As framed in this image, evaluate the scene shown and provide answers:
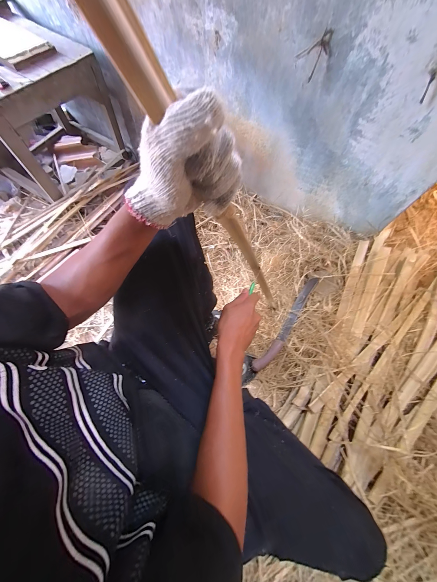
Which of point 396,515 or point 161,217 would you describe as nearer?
point 161,217

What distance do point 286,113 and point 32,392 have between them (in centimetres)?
86.4

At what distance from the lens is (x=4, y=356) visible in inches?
8.77

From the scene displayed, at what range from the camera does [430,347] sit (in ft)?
1.998

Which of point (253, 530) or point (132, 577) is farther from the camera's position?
point (253, 530)

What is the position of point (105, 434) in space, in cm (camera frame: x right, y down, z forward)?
(-14.2, 18.1, 26.1)

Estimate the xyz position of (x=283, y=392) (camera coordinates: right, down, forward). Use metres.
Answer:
(0.216, 0.339, 0.696)

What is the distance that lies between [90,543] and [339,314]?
0.732 m

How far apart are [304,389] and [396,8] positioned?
0.885 metres

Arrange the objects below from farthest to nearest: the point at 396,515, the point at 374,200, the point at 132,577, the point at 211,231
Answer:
the point at 211,231 → the point at 374,200 → the point at 396,515 → the point at 132,577

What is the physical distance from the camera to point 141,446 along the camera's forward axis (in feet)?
0.956

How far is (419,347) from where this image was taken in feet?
2.049

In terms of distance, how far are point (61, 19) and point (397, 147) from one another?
1.232 metres

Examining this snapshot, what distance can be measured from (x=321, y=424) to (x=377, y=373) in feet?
0.742

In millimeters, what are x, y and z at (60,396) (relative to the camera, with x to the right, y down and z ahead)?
(-186, 124, 244)

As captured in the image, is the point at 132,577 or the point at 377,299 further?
the point at 377,299

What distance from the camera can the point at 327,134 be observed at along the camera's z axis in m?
0.623

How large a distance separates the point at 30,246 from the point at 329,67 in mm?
1204

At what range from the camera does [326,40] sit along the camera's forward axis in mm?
472

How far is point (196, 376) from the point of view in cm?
35.0

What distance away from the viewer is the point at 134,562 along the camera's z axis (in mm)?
174

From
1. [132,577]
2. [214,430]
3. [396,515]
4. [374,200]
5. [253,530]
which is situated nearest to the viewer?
[132,577]

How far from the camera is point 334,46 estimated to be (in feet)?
1.561
